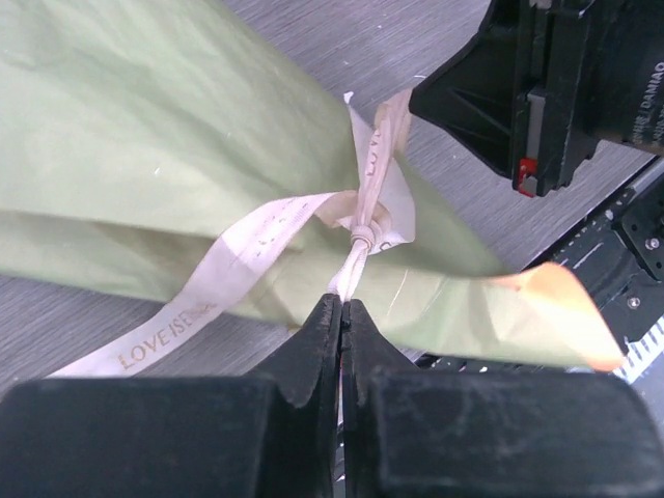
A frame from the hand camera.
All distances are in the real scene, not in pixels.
The spot at pixel (34, 283) and the spot at pixel (125, 271) sit about 5.6 centimetres from each other.
The spot at pixel (256, 221) and the spot at pixel (146, 416) sit about 18.9 centimetres from each other.
The spot at pixel (333, 77) and the spot at pixel (473, 341) sit about 21.9 centimetres from each other.
The camera is separated from the spot at pixel (146, 416) by 3.3 centimetres.
Measured from the camera, the closer of the spot at pixel (479, 106) and the spot at pixel (125, 271) is the spot at pixel (479, 106).
The camera depth at the spot at pixel (256, 221) is 21.8 centimetres.
The spot at pixel (473, 341) appears at a camera distance of 30.0 centimetres.
